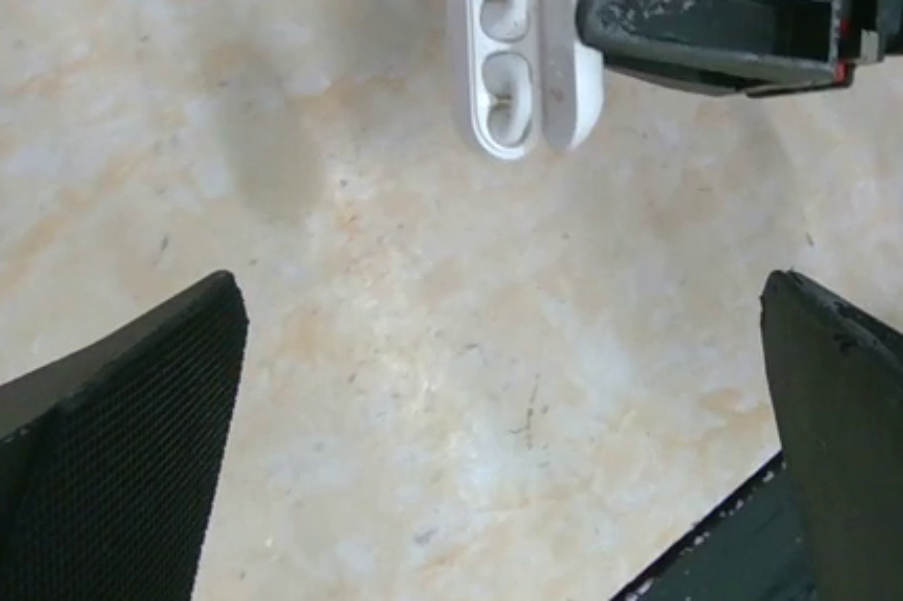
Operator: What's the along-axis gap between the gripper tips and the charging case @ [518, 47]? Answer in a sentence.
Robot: The charging case @ [518, 47] lies ahead of the gripper tips, along the gripper axis, by 12 cm.
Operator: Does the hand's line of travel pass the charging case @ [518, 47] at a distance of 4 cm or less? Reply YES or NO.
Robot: NO
